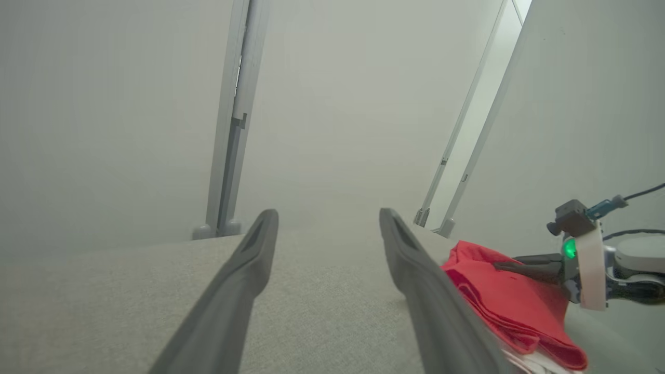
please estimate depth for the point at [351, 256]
Roughly 35.9 centimetres
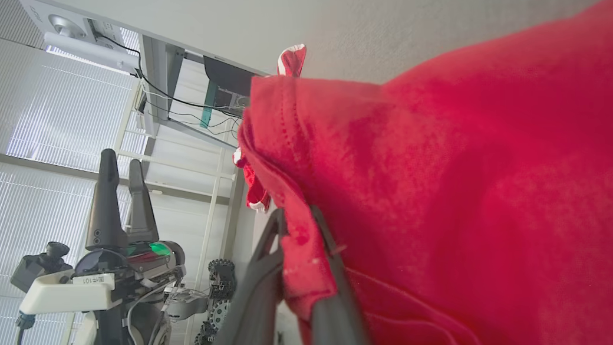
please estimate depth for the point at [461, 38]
Roughly 16.3 centimetres
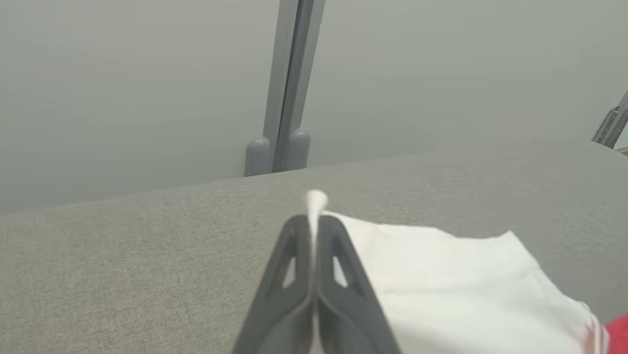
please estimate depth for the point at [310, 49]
Roughly 64.3 centimetres
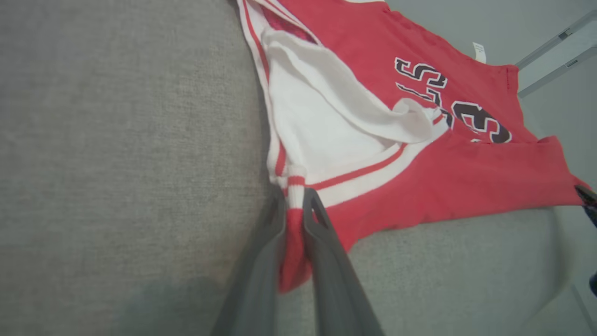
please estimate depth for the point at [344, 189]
Roughly 11.7 centimetres
